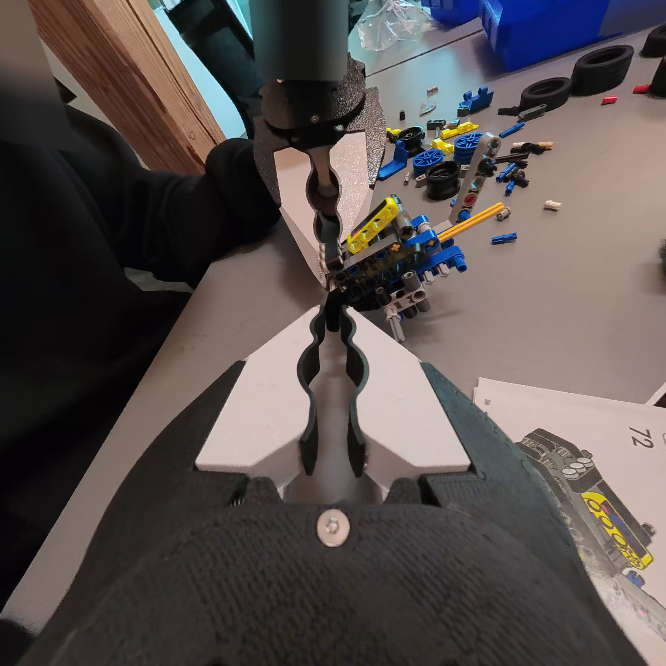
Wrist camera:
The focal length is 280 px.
In terms of distance from the camera, by what margin does the spot at (165, 342) exceed the spot at (116, 482)?
1: 11.1 cm 2: 7.8 cm
Answer: 2
Is the spot at (398, 96) or is the spot at (29, 473) the farther one from the camera?
1: the spot at (29, 473) 2: the spot at (398, 96)
Answer: 2
The spot at (368, 223) — depth?
1: 19.9 cm 2: 7.0 cm 3: 10.0 cm 4: 14.1 cm
Answer: 4
